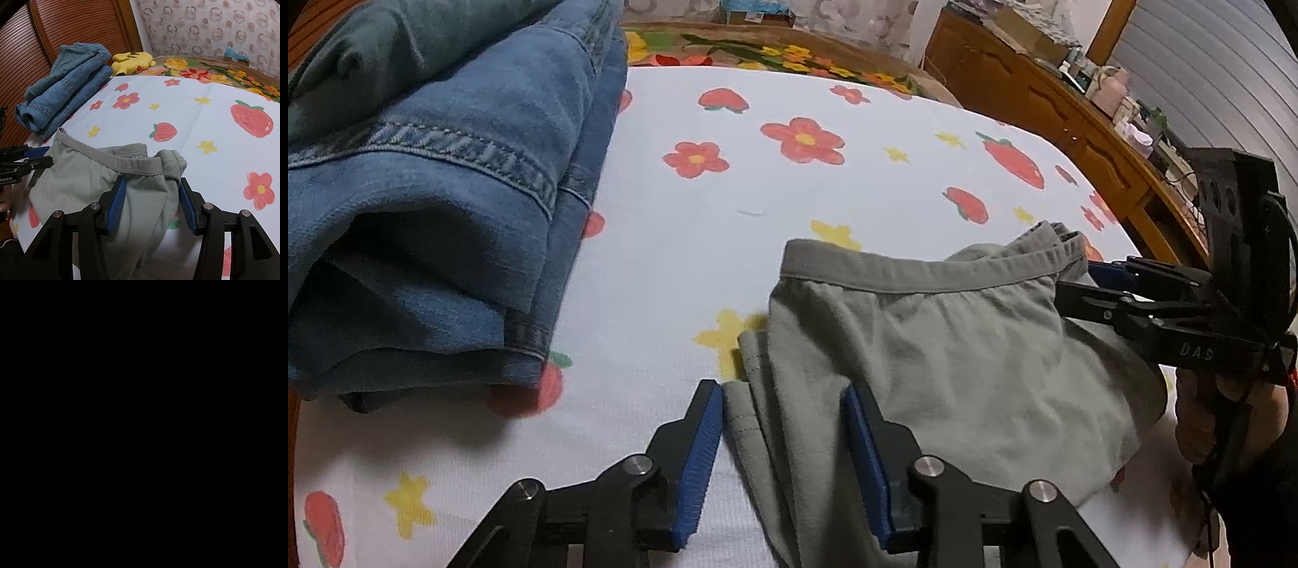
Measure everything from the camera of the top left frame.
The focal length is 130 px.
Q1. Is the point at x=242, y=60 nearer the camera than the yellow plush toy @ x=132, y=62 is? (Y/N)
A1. N.

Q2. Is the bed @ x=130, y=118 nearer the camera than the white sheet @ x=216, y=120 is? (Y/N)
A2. N.

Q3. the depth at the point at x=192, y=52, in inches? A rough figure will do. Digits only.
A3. 60

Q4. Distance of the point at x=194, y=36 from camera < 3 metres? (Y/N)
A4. Y.

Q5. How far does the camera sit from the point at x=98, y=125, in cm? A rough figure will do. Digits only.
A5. 24

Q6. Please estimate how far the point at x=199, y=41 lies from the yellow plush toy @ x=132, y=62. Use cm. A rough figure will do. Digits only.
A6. 119

